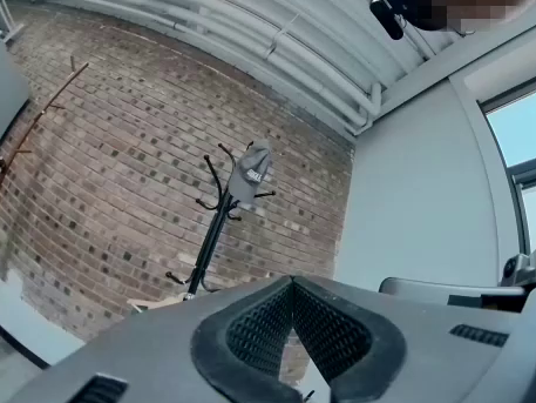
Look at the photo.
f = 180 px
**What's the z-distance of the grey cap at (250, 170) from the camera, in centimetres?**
About 66.9 cm.

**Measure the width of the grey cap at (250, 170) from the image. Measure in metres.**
About 0.119 m.

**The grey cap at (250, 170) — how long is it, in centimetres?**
About 26.3 cm.

